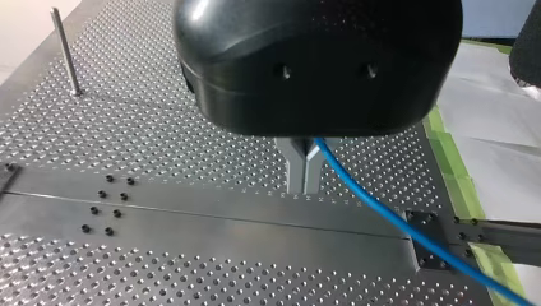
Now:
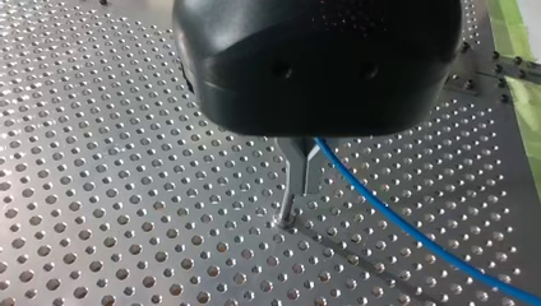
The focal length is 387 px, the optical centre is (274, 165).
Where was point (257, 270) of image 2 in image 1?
out of view
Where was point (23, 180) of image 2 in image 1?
out of view
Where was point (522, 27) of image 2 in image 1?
[468, 179]
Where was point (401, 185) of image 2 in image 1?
out of view
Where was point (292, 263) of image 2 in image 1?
out of view
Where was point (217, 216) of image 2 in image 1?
out of view
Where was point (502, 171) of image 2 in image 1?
out of view
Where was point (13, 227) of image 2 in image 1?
out of view
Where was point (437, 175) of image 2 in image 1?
out of view
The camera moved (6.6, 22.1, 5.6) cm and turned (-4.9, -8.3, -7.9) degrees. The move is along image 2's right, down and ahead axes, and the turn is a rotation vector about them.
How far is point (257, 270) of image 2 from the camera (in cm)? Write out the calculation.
In image 1: out of view, so can't triangulate
Estimated depth ~ 29.2 cm
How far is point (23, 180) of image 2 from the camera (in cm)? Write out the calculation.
In image 1: out of view, so can't triangulate
Estimated depth ~ 31.7 cm
